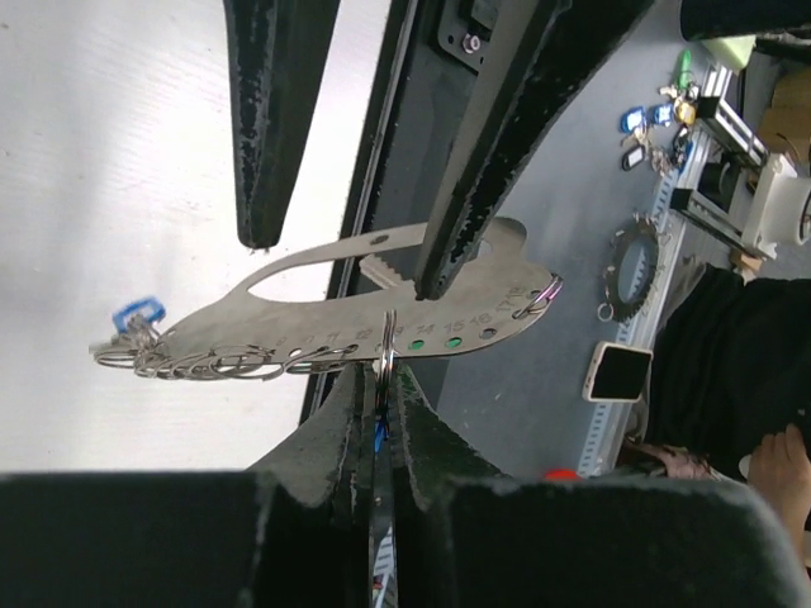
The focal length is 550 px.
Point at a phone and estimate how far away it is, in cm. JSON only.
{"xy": [619, 366], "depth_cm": 73.8}
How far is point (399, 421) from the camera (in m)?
0.101
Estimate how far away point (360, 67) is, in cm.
38.3
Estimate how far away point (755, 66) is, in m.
3.041
